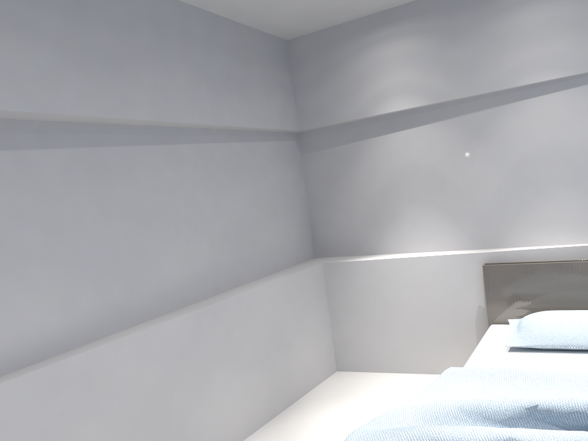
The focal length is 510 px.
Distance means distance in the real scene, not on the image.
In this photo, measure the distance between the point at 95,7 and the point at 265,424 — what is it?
268 cm

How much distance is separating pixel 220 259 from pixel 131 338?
0.95 m

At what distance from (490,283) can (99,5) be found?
2936 millimetres

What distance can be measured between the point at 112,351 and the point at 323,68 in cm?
270

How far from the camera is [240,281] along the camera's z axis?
356 centimetres

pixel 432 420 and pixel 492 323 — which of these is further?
pixel 492 323

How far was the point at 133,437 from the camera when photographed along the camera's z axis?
100 inches

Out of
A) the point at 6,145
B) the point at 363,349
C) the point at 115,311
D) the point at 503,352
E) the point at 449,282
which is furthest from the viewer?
the point at 363,349

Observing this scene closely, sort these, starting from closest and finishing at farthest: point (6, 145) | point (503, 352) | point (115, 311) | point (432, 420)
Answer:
point (432, 420) < point (6, 145) < point (115, 311) < point (503, 352)

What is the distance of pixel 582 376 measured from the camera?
2345 millimetres

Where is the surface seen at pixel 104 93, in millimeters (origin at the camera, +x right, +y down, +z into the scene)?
(-949, -638, 2553)

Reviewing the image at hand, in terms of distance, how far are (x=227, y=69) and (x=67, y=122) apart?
128 cm

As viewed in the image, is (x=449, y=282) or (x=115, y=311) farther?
(x=449, y=282)

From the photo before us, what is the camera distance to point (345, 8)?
12.0 ft

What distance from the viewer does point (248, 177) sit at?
12.3 feet

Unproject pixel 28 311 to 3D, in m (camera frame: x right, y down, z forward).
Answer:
(-1.19, 0.41, 2.28)

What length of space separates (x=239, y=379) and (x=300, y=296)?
846 mm

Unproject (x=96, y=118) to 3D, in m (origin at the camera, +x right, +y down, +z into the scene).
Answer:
(-0.99, -0.51, 2.54)

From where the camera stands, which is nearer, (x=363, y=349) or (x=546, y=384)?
(x=546, y=384)

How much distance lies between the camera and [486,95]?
11.7ft

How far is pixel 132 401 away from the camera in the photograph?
256 cm

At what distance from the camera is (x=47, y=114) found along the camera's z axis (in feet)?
7.53

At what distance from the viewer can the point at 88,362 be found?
7.81 feet
